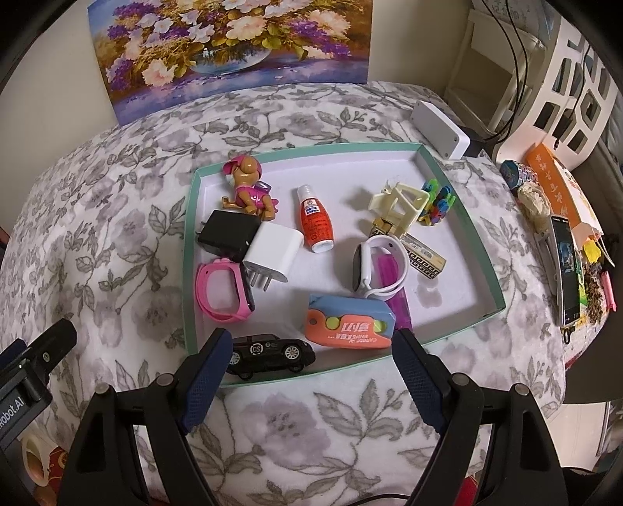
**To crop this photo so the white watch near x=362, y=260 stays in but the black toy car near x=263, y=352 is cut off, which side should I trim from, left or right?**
left

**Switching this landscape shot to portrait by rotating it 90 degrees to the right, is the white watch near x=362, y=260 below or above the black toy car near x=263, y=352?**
below

